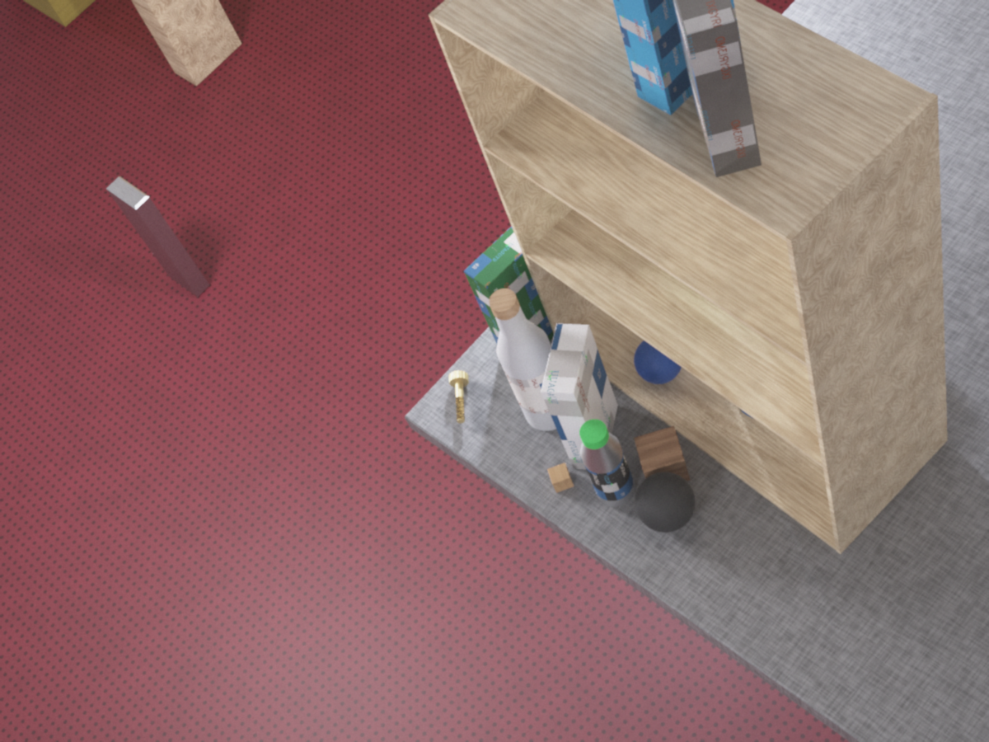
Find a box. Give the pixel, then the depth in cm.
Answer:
[719, 82], 121.0 cm

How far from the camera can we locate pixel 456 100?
3372mm

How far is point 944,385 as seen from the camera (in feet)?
5.424

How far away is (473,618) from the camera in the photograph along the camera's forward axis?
2.717 m

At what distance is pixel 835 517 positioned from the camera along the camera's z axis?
1.642 metres

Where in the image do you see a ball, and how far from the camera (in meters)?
(665,502), 1.726 meters

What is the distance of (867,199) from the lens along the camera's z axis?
1.303 meters

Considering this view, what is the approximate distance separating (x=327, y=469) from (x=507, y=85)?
4.789 feet

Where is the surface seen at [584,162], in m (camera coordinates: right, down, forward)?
(0.090, -0.207, 1.591)

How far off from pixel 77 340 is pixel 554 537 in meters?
1.143

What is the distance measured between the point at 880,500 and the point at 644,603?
991 millimetres

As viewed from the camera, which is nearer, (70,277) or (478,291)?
(478,291)

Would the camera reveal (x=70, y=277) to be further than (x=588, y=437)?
Yes

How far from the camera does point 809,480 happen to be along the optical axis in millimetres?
1761

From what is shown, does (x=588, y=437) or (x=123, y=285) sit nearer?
(x=588, y=437)

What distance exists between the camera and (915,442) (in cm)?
168.5

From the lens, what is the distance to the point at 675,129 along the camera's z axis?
1.339 m

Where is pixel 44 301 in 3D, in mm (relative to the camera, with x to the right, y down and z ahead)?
(-946, -147, 3357)

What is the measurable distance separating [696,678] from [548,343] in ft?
3.203
